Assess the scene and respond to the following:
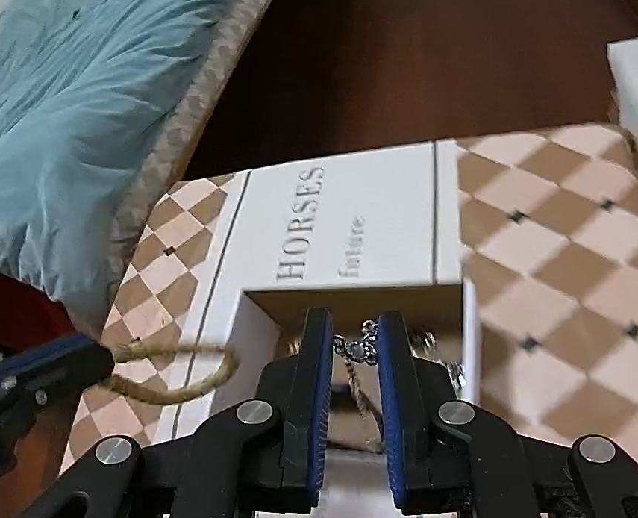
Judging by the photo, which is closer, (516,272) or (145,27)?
(516,272)

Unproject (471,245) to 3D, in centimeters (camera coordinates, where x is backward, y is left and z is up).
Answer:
(-38.3, -13.2, 1.0)

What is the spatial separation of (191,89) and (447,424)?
81.3 cm

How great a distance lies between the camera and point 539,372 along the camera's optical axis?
11.90 inches

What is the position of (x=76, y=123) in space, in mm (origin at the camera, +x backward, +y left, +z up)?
(-561, 345, 179)

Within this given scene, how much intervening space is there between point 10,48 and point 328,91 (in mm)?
1328

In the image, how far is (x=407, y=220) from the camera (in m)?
0.425

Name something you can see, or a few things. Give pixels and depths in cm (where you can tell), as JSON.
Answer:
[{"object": "silver chain", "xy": [357, 344]}, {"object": "rope", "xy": [178, 374]}, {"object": "box", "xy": [350, 221], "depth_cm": 45.2}]

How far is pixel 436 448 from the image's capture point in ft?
0.250

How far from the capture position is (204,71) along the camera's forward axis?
809mm

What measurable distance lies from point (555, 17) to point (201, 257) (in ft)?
4.515

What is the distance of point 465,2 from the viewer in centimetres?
142.6

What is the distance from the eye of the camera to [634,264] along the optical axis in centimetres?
30.7

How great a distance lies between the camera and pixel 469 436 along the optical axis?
2.86 inches

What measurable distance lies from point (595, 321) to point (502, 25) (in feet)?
4.327

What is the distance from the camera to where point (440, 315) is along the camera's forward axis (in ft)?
1.096

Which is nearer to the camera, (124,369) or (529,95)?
(124,369)

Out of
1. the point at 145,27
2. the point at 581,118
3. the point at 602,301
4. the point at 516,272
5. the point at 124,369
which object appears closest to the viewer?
the point at 602,301
